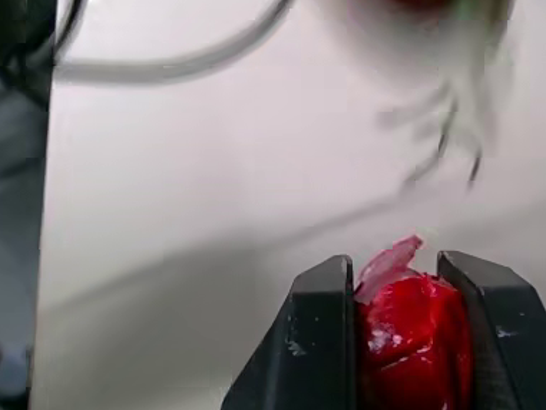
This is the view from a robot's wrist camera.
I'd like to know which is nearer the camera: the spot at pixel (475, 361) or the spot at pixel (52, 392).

The spot at pixel (475, 361).

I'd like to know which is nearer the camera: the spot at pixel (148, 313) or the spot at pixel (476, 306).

The spot at pixel (476, 306).

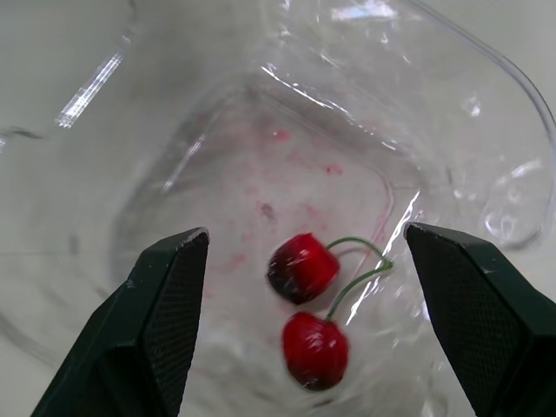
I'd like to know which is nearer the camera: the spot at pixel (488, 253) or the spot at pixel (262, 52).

The spot at pixel (488, 253).

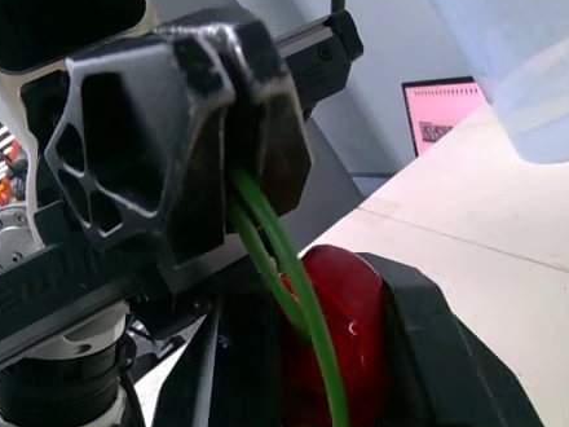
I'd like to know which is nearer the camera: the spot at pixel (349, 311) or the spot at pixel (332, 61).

The spot at pixel (349, 311).

